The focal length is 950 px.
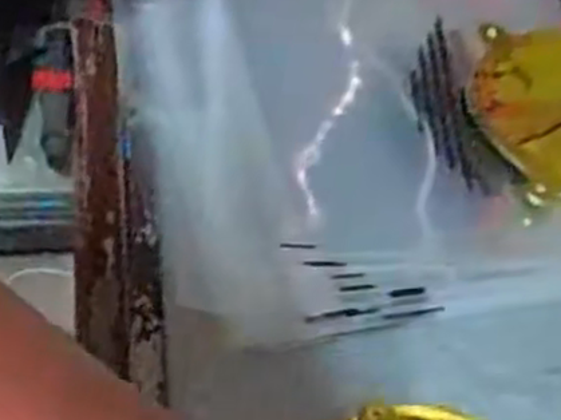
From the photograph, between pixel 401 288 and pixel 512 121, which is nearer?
pixel 401 288

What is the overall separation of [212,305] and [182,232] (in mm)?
42

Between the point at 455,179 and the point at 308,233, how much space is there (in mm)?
90

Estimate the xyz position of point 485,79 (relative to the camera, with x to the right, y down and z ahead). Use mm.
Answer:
(108, -69, 506)

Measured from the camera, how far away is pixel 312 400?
379mm

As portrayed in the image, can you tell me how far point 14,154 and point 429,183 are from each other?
2.858 feet

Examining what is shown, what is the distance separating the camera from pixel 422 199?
1.489 feet

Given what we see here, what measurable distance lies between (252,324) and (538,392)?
0.12 meters

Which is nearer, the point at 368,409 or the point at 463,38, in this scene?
the point at 368,409

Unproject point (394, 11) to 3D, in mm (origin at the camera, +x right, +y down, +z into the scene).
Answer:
(63, -111, 533)

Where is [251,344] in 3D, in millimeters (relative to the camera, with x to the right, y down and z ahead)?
(-12, 55, 390)

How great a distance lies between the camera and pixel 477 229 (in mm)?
451

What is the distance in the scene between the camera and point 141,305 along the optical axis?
0.40 m

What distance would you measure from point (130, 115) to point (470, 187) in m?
0.17

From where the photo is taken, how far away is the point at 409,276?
421 millimetres

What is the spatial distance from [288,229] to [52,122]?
0.84 m

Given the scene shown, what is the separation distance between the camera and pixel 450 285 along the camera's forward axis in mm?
422

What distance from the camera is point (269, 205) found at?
43.0cm

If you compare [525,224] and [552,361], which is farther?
[525,224]

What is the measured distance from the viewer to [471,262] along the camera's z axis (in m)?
0.43

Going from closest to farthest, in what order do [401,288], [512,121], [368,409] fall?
1. [368,409]
2. [401,288]
3. [512,121]

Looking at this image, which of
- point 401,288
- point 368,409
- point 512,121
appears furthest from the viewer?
point 512,121

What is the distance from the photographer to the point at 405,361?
0.39m
